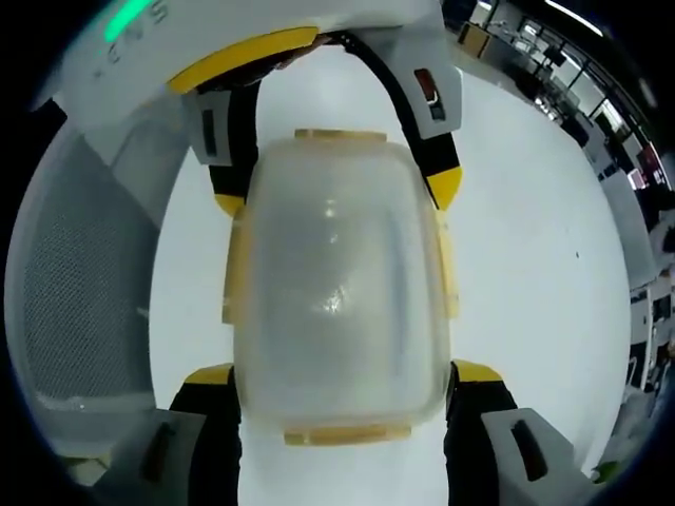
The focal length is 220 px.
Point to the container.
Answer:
(335, 285)

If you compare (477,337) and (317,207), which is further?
(477,337)

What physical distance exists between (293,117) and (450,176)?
8.74 inches

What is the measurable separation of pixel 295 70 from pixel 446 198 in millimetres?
362

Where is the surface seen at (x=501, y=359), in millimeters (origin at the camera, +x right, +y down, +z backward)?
(163, 102, -166)

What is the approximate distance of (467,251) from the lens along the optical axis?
197 mm

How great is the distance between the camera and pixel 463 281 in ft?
0.614

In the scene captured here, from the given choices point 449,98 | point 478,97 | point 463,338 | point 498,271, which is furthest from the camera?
point 478,97

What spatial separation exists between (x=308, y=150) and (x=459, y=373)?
0.547ft

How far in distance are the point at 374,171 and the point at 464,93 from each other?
383 millimetres

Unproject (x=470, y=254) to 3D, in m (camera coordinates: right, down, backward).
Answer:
(0.130, -0.005, -0.196)

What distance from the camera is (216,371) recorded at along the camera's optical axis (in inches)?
3.21

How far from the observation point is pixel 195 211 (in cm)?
18.8

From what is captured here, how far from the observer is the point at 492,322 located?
17.8cm

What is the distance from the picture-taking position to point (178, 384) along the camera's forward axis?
0.462ft

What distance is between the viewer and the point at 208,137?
7.6 cm

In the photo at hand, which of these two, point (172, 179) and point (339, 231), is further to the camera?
point (172, 179)

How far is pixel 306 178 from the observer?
0.148m
